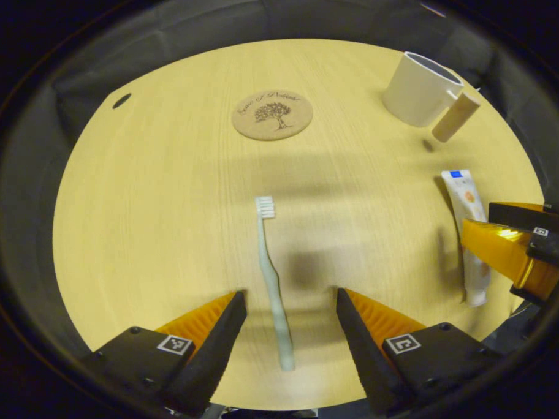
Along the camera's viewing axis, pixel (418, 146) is 20.3 cm out.
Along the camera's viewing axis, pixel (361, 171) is 19.7 cm out.
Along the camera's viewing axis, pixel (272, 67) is 26.8 cm out.
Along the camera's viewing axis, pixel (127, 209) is 20.6 cm out.
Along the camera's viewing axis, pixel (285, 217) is 18.9 cm out.
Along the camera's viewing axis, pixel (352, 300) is 12.5 cm out.
